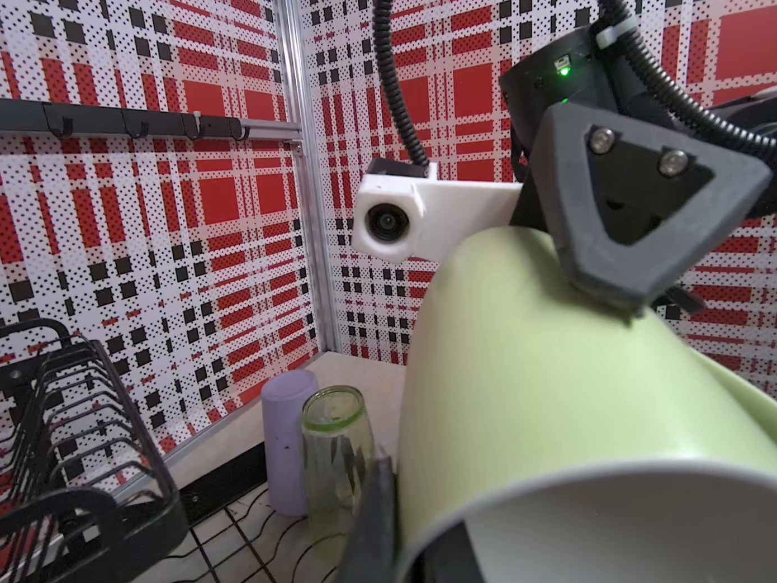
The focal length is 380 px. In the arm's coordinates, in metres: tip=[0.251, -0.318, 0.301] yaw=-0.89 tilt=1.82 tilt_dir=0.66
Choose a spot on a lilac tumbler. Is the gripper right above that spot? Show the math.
Lilac tumbler: at (287, 446)
Where the gripper would land: (405, 480)
Gap right in the picture ≈ -0.144 m
Gap up in the picture ≈ 0.279 m
Picture right, in the arm's axes = (cos(yaw), sin(yaw)) = (cos(-0.89), sin(-0.89)) = (0.629, -0.777)
Picture up, in the arm's axes = (-sin(yaw), cos(yaw)) = (0.777, 0.629)
Move = gap right × picture right + gap up × picture up = -0.144 × (0.629, -0.777) + 0.279 × (0.777, 0.629) = (0.126, 0.287) m
Goal = tip + move = (0.251, -0.318) + (0.126, 0.287) = (0.377, -0.031) m
Distance to move = √(0.126² + 0.287²) = 0.313 m
Lined up (within 0.02 m)? 0.313 ≥ 0.02, so no
